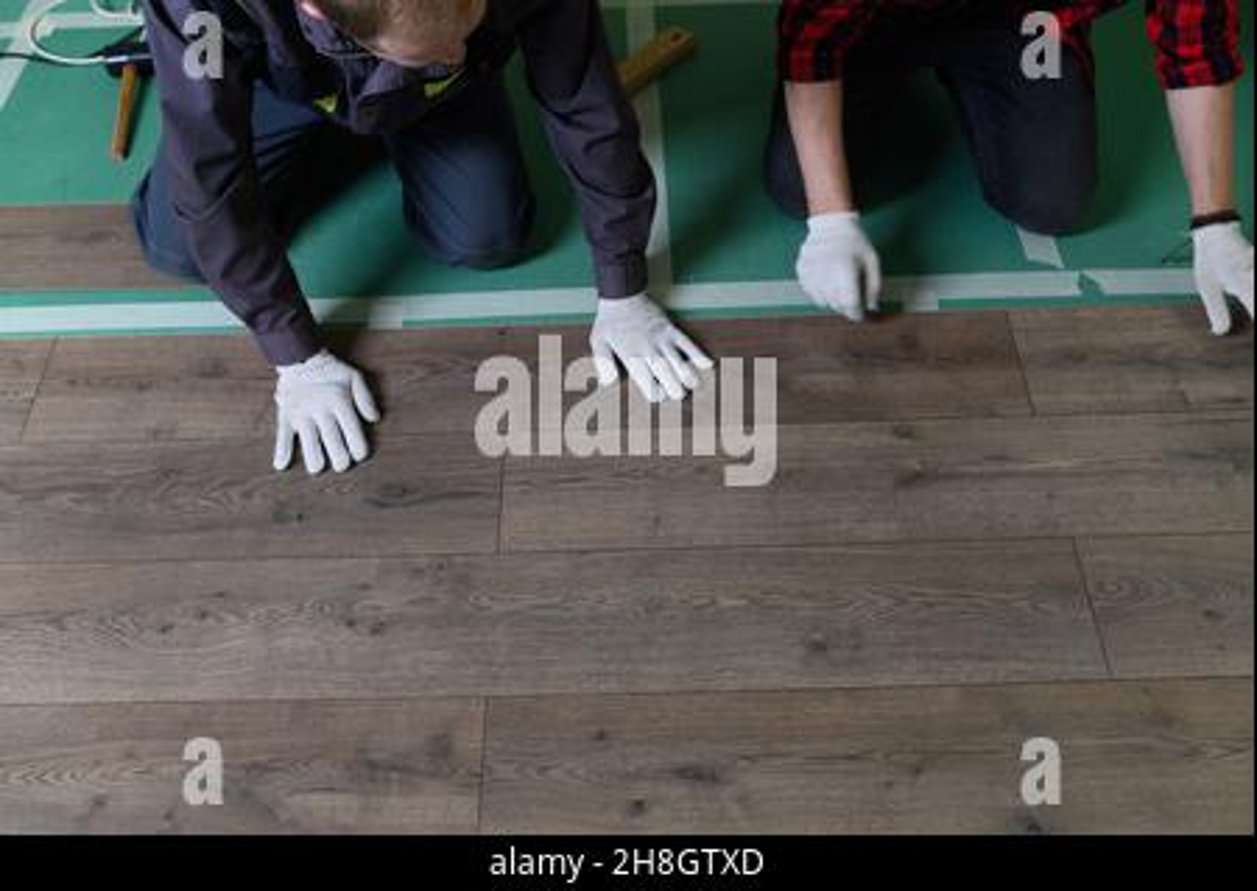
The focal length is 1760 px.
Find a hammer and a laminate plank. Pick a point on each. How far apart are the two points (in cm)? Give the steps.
Hammer: pixel (129, 90), depth ≈ 266.2 cm
Laminate plank: pixel (453, 364), depth ≈ 235.8 cm
Difference across the image ≈ 67.2 cm
Depth difference = 266.2 - 235.8 = 30.4 cm
Straight-line distance = √(difference across the image² + depth difference²) = √(67.2² + 30.4²) = 73.8 cm
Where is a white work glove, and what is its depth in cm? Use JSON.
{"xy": [322, 414], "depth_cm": 226.2}
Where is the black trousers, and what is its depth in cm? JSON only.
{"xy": [423, 155], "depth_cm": 240.2}
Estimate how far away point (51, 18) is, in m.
2.860
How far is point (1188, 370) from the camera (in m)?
2.288
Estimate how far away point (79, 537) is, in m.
2.217
